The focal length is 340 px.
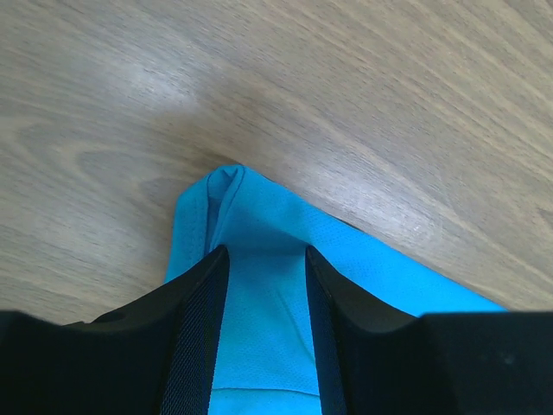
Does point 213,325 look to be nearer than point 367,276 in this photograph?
Yes

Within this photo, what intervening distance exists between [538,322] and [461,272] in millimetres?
169

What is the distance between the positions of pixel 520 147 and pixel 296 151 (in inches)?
4.66

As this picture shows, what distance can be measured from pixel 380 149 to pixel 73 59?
0.131m

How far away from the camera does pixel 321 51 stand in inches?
5.55

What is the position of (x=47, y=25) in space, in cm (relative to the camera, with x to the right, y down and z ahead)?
(-8.3, -6.7, 12.0)

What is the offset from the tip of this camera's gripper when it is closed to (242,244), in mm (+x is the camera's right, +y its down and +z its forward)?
(-10, -4, 2)

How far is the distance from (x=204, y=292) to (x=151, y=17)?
0.339 feet

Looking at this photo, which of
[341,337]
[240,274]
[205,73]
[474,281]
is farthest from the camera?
[474,281]

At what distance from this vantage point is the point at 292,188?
153 millimetres

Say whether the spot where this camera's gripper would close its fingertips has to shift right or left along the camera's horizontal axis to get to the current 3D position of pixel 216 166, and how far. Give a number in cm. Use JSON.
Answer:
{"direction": "left", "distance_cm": 2.0}

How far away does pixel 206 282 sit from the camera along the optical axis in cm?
10.4

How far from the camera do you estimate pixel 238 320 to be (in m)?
0.161

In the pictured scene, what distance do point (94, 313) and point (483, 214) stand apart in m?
0.196

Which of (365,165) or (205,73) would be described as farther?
(365,165)

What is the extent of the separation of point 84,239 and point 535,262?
23.5 centimetres

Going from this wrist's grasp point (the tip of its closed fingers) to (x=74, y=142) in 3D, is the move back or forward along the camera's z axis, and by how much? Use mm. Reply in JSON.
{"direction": "back", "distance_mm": 19}

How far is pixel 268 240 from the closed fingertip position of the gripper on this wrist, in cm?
0.6

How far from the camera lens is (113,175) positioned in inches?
5.37

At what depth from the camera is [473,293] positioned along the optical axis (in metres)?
0.186

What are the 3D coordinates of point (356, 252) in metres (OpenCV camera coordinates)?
(0.038, 0.020, 0.164)

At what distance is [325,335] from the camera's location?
8.2 cm

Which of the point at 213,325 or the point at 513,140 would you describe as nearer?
the point at 213,325

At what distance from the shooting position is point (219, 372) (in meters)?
0.166

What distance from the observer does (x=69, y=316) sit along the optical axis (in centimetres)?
14.6

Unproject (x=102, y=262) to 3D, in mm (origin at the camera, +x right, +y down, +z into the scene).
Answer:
(-75, 22, 144)

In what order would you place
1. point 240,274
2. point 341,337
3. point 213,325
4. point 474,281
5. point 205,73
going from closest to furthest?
point 341,337 < point 213,325 < point 205,73 < point 240,274 < point 474,281
